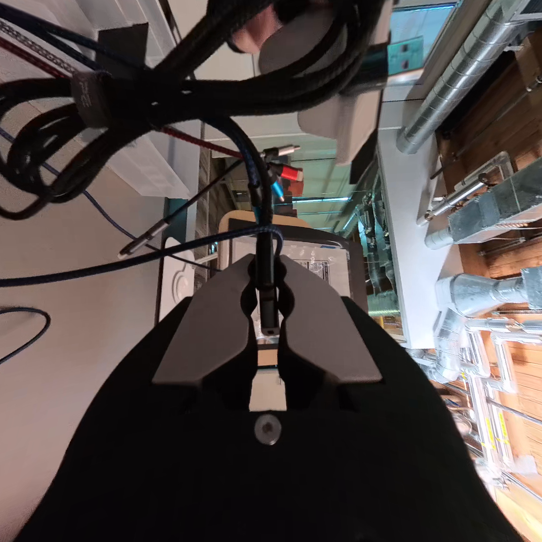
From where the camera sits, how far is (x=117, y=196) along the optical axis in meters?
0.363

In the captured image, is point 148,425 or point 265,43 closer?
point 148,425

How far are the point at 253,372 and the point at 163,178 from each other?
1.219 ft

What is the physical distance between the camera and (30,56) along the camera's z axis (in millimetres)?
112

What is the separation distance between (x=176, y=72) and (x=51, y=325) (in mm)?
301

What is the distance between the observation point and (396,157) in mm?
3092

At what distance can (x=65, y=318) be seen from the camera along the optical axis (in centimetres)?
27.0

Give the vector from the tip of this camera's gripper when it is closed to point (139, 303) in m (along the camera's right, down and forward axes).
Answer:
(-0.235, 0.065, 0.263)

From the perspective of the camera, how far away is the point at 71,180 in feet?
0.319

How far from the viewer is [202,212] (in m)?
2.964

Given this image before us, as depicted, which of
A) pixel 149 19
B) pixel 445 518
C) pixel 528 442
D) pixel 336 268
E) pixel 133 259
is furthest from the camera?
pixel 528 442

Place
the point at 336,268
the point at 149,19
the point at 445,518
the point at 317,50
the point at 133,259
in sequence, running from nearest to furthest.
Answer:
the point at 445,518 < the point at 317,50 < the point at 133,259 < the point at 149,19 < the point at 336,268

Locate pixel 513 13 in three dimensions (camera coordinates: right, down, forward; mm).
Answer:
(1672, -1779, 1571)

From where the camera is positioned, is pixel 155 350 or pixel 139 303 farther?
pixel 139 303

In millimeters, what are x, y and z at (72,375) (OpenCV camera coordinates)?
(-241, 127, 277)

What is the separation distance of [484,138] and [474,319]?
2203 millimetres

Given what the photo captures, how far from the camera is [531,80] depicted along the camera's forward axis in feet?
6.273

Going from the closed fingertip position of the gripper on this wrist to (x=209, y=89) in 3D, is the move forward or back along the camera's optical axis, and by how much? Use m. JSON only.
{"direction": "back", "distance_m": 0.061}

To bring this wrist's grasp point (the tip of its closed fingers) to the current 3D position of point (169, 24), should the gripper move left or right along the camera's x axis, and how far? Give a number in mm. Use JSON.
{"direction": "left", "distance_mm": 947}

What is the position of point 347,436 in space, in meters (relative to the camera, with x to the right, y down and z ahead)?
(0.016, 0.036, 0.049)

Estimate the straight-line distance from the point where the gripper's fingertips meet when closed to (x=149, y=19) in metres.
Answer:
0.427

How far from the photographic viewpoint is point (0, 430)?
0.205 meters

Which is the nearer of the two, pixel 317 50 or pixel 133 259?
pixel 317 50

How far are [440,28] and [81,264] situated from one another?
388.0 centimetres

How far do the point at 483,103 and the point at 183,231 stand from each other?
12.814 ft

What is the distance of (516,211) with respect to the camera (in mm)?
1706

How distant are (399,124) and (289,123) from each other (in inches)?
58.01
